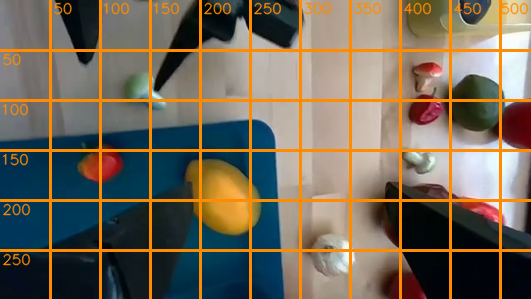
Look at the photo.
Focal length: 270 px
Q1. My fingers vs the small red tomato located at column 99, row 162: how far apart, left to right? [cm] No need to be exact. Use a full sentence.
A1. Compared with the fingertips, the small red tomato located at column 99, row 162 sits off to the side by 15 centimetres to the left.

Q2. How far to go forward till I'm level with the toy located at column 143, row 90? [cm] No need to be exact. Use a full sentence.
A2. The approach-axis offset between the TCP and the toy located at column 143, row 90 is 13 centimetres.

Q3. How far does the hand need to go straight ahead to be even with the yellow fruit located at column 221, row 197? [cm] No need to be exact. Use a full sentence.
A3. Only counting the approach direction, the yellow fruit located at column 221, row 197 is forward of the fingertip plane by 10 centimetres.

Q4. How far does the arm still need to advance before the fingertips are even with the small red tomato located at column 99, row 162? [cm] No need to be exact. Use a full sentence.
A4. Counting only the direction the gripper points, the small red tomato located at column 99, row 162 is ahead of the jaw tips by 11 centimetres.

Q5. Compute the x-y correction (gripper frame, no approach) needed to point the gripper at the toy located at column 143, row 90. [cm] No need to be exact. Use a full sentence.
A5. The sideways and vertical offset from the gripper's axis to the toy located at column 143, row 90 is 11 centimetres to the left and 2 centimetres up.

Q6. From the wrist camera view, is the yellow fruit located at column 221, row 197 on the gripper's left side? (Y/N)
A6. Y

